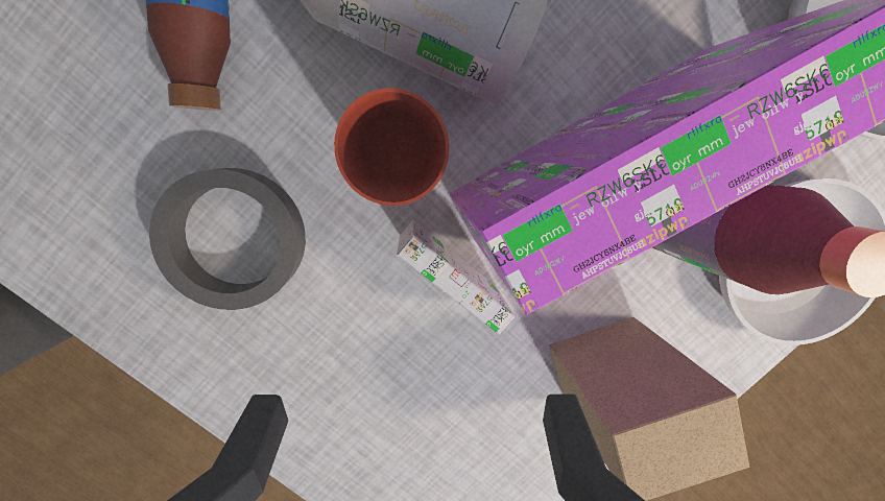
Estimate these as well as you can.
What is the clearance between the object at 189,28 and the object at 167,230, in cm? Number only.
3.9
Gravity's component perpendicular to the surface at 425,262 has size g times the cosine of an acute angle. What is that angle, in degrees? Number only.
0
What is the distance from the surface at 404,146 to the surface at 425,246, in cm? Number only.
9.0
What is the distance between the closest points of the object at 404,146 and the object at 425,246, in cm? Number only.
2.4
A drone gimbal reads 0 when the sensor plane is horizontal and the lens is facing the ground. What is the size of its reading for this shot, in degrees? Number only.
13
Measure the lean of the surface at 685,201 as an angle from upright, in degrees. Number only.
90
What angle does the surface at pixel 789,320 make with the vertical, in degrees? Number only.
42
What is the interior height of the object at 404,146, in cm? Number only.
10.1
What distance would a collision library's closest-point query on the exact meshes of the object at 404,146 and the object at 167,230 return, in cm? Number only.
6.0
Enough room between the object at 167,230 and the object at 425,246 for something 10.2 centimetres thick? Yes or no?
no
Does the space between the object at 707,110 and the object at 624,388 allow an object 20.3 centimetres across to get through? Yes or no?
no
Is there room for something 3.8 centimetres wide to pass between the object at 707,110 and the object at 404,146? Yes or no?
no
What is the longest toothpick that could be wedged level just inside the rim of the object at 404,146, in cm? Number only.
5.5
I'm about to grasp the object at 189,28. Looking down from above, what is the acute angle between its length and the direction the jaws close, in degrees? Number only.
86
